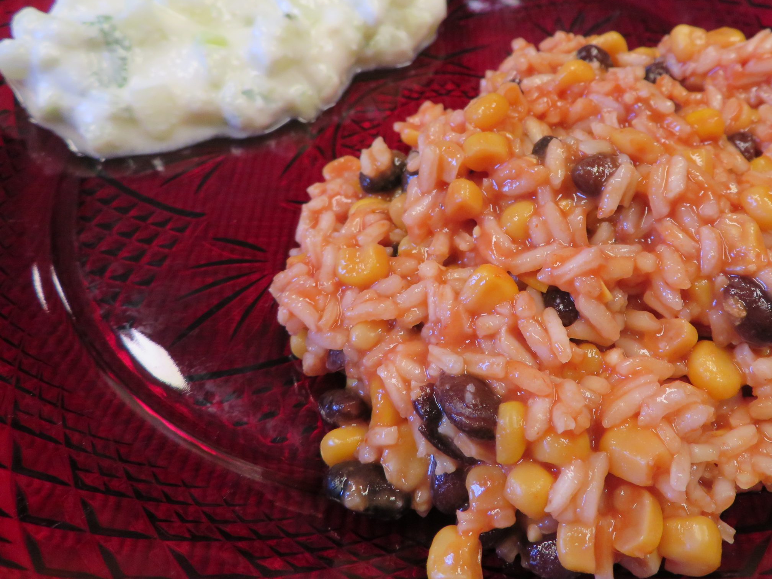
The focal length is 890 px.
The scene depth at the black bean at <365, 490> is 5 in.
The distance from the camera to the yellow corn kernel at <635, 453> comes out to 5 in.
